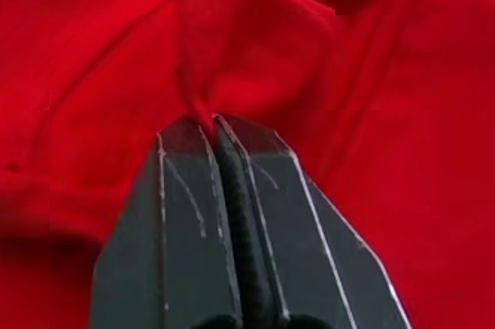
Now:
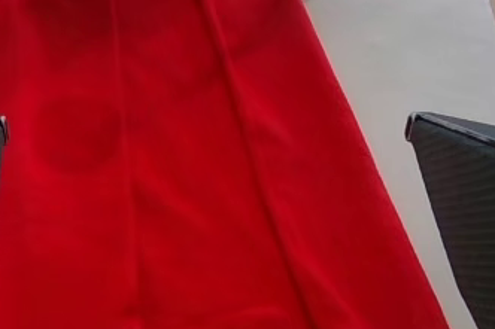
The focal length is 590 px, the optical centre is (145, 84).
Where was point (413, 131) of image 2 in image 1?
on the gripper
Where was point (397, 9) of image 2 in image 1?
out of view
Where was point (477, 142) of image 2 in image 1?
on the gripper
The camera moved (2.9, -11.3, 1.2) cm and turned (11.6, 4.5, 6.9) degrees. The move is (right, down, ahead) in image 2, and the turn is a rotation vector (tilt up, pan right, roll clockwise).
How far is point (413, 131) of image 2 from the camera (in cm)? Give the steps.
In image 1: it moves with the camera, so can't triangulate
Depth by eye ≈ 9.9 cm
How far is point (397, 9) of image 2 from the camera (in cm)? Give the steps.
In image 1: out of view, so can't triangulate
Depth by eye ≈ 30.9 cm
